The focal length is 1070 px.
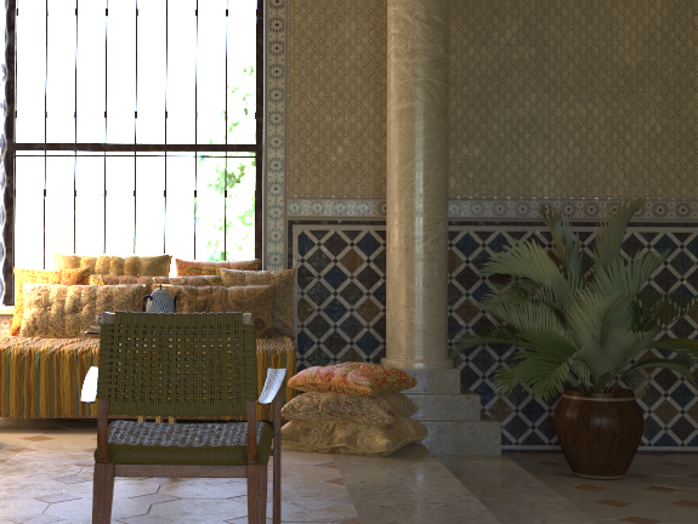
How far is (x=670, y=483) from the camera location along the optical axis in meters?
9.46

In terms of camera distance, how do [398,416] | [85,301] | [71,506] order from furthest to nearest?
[85,301] → [398,416] → [71,506]

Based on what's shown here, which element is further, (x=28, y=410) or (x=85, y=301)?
(x=85, y=301)

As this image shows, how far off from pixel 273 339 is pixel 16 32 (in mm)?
4658

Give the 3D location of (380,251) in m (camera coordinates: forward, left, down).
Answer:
(10.84, -0.31, -0.10)

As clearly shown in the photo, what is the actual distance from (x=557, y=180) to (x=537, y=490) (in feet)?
13.0

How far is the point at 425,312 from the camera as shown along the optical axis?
9934mm

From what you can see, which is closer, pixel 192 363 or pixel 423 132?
pixel 192 363

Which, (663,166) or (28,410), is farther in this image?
(663,166)

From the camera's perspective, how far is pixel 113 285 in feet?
32.8

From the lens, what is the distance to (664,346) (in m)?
9.20

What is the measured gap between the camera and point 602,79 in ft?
36.3

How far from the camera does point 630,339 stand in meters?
8.91

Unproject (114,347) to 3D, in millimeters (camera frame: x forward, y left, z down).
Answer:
(4270, 944, 346)

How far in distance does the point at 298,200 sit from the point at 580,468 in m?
3.68

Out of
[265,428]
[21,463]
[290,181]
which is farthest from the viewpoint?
[290,181]

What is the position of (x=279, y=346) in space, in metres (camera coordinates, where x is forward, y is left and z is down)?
(9.59, 0.62, 0.75)

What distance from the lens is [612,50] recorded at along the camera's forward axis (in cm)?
1108

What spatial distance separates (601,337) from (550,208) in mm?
2128

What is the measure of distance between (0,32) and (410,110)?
14.9 ft

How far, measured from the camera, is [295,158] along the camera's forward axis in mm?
10788

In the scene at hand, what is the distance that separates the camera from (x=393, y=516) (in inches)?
243

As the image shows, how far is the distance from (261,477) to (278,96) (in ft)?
22.4
